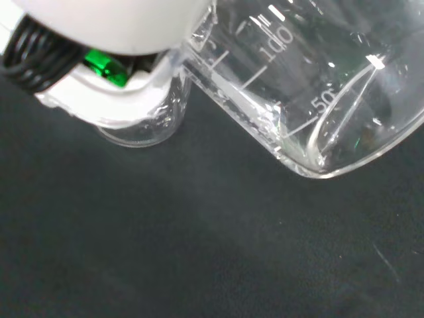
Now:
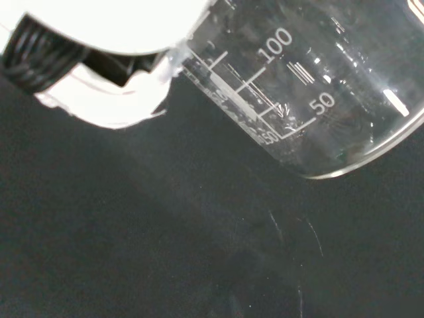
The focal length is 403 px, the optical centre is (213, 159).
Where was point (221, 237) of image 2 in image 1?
[316, 281]
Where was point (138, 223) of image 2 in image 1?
[212, 269]
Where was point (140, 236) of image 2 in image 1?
[216, 284]
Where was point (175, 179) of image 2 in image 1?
[248, 216]
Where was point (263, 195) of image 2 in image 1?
[360, 227]
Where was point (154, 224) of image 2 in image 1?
[230, 269]
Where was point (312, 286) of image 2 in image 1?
out of view
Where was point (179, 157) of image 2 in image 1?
[249, 192]
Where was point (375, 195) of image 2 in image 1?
out of view
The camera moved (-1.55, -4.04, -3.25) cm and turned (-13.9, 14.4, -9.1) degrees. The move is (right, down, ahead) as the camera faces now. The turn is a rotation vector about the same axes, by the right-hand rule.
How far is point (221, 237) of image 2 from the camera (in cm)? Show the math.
Match in image 1: (316, 281)
Lens distortion: small
Corrected for the turn = (316, 281) rotated by (13.9, -14.4, 9.1) degrees = (199, 184)
Shift in y = 184 - 237 = -53 px
Pixels from centre = 184 - 159 = 25 px
Depth = (focal length × move down - pixels from centre × move ahead) / shift = (403 × (-4.04) - 25 × (-3.25)) / (-53) = (-1628.12 - (-81.25)) / (-53) = -1546.87 / (-53) = 29.2 cm
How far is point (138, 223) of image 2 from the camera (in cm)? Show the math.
Match in image 1: (212, 269)
Lens distortion: small
Corrected for the turn = (212, 269) rotated by (13.9, -14.4, 9.1) degrees = (100, 161)
Shift in y = 161 - 223 = -62 px
Pixels from centre = 161 - 159 = 2 px
Depth = (focal length × move down - pixels from centre × move ahead) / shift = (403 × (-4.04) - 2 × (-3.25)) / (-62) = (-1628.12 - (-6.5)) / (-62) = -1621.62 / (-62) = 26.2 cm
